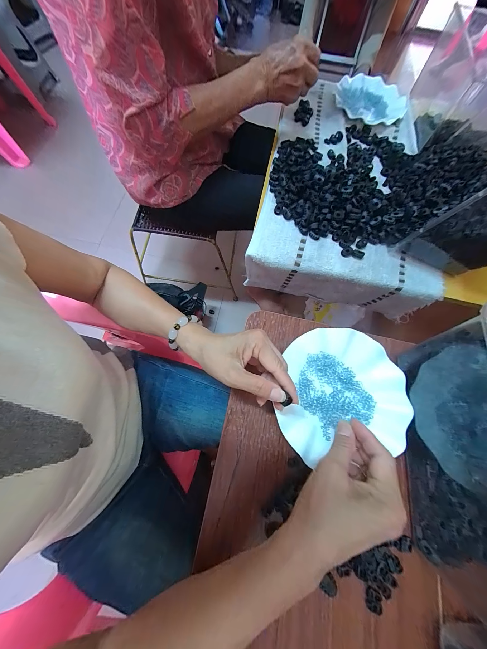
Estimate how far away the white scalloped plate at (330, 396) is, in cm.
29.7
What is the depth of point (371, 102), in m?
0.534
